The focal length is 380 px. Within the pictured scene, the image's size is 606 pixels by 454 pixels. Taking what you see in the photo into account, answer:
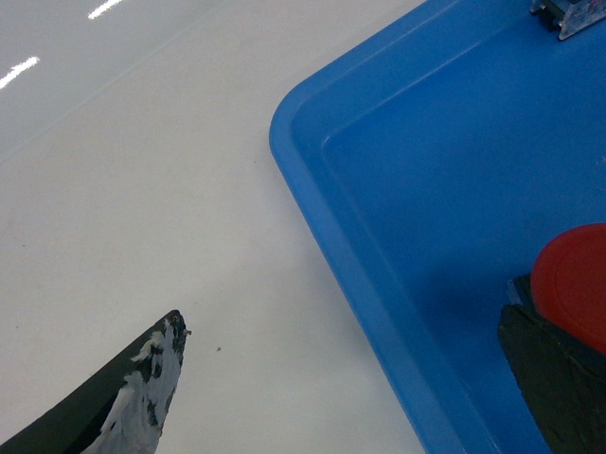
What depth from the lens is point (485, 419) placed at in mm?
165

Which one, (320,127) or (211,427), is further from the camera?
(320,127)

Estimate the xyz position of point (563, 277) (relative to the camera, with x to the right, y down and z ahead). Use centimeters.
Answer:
(7.2, 1.2, 11.0)

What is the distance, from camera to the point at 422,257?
0.196m

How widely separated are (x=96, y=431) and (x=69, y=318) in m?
0.234

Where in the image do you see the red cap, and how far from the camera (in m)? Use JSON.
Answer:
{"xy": [572, 284], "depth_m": 0.109}

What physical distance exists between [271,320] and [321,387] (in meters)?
0.045

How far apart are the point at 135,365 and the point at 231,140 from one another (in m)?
0.212

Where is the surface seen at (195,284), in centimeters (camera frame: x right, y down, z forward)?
(-7.2, 2.9, 23.6)

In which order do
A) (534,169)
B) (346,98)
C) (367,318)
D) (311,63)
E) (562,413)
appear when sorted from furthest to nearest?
1. (311,63)
2. (346,98)
3. (534,169)
4. (367,318)
5. (562,413)

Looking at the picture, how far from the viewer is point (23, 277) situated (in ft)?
0.938

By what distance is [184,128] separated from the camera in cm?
28.6

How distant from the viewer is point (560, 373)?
0.080 m

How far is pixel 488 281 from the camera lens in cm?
18.3

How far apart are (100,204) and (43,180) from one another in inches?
3.06

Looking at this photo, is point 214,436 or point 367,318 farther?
point 214,436

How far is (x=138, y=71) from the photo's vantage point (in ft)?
1.081

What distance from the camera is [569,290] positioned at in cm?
10.8
